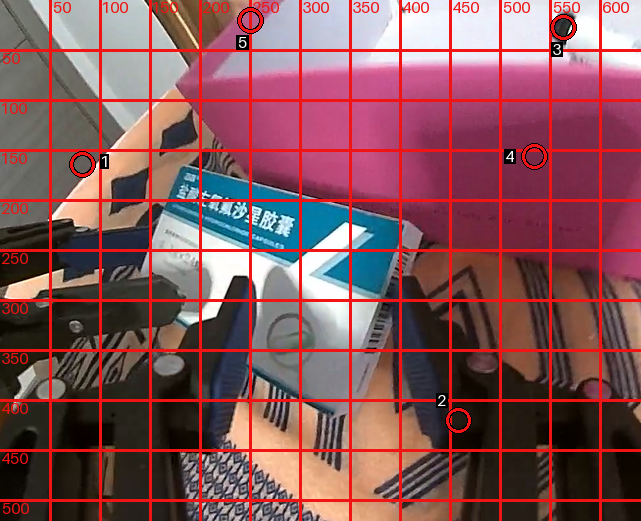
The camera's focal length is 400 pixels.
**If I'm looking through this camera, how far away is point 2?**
That's 7.1 centimetres.

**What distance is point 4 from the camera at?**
That's 11.2 centimetres.

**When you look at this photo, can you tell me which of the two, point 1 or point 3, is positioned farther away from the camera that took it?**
Point 1, it's more distant.

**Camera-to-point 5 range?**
It's 21.1 centimetres away.

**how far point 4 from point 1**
150.5 centimetres

